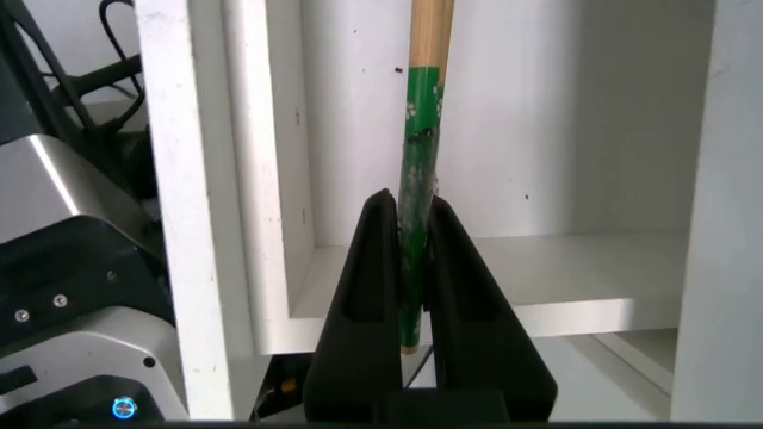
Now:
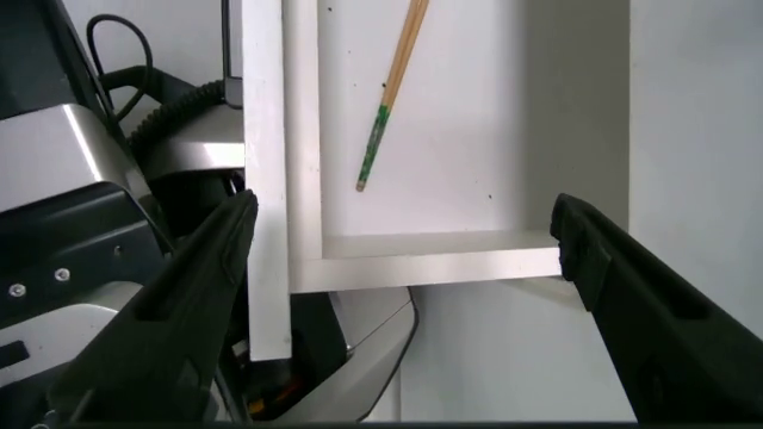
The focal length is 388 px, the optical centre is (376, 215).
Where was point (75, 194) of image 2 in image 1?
[55, 228]
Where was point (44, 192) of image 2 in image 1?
[26, 229]
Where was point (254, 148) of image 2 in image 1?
[183, 220]
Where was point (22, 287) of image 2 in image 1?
[25, 313]
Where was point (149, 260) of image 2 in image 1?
[142, 284]
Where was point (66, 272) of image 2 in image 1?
[63, 298]
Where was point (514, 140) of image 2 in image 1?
[560, 128]
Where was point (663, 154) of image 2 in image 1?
[749, 214]
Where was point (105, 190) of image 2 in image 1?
[84, 222]
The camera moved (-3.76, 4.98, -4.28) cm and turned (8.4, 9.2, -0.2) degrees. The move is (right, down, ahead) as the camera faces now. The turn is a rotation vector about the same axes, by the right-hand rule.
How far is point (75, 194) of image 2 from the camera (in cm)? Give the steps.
In image 1: (55, 228)
Lens distortion: small
Without the rotation = (55, 228) rotated by (-8.4, -9.2, 0.2) degrees = (-75, 292)
Disparity in x = -75 - 75 = -150 px
Pixels from centre = -75 - 376 = -451 px
Depth = (focal length * move right - pixels from centre * move ahead) / disparity = (388 * (-3.76) - (-451) * (-4.28)) / (-150) = (-1458.88 - 1930.28) / (-150) = -3389.16 / (-150) = 22.6 cm
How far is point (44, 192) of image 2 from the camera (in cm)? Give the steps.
In image 1: (26, 229)
Lens distortion: small
Without the rotation = (26, 229) rotated by (-8.4, -9.2, 0.2) degrees = (-116, 293)
Disparity in x = -116 - 44 = -160 px
Pixels from centre = -116 - 376 = -492 px
Depth = (focal length * move right - pixels from centre * move ahead) / disparity = (388 * (-3.76) - (-492) * (-4.28)) / (-160) = (-1458.88 - 2105.76) / (-160) = -3564.64 / (-160) = 22.3 cm
